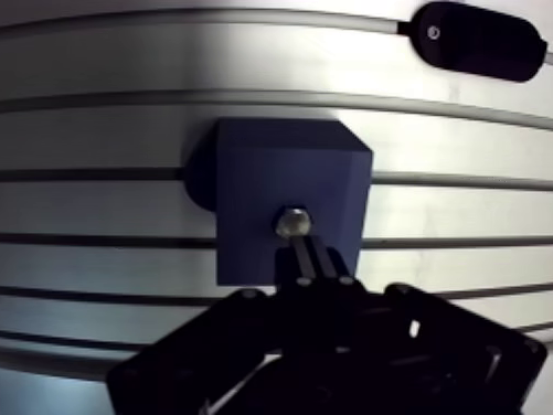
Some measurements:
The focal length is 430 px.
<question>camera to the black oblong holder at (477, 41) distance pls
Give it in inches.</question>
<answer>8.9 inches.</answer>
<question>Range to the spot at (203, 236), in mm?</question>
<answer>283 millimeters.</answer>
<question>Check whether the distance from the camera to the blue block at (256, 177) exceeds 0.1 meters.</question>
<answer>Yep.</answer>
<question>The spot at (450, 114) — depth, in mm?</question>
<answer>271 millimeters.</answer>
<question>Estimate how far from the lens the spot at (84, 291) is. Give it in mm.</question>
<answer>294 millimeters.</answer>
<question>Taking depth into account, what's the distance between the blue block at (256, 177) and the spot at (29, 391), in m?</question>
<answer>0.314 meters.</answer>
